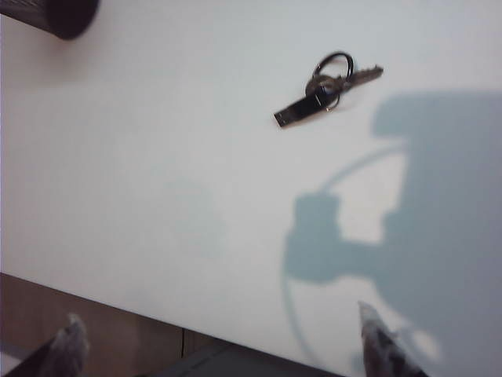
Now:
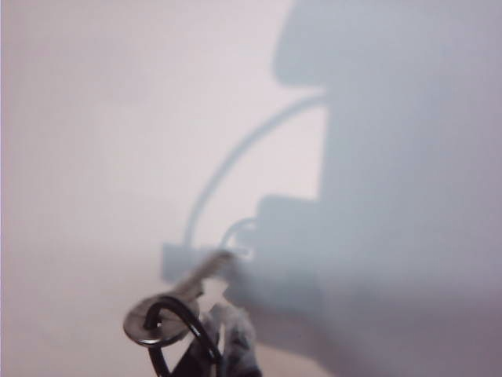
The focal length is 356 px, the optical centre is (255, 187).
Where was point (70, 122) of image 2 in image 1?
out of view
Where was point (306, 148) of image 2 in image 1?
out of view
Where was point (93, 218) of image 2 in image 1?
[211, 38]
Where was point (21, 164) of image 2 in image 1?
[167, 15]
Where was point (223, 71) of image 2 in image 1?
out of view
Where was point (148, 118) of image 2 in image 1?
out of view
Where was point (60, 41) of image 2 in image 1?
out of view
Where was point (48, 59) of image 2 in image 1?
out of view
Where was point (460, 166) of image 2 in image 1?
out of view
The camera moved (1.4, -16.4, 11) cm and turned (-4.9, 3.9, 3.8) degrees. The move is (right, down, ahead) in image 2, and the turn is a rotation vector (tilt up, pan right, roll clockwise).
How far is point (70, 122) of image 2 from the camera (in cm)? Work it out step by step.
Same point in image 1: out of view, so can't triangulate
Estimated depth ≈ 17.6 cm
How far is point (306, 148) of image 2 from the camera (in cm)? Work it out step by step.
Same point in image 1: out of view, so can't triangulate
Estimated depth ≈ 13.4 cm
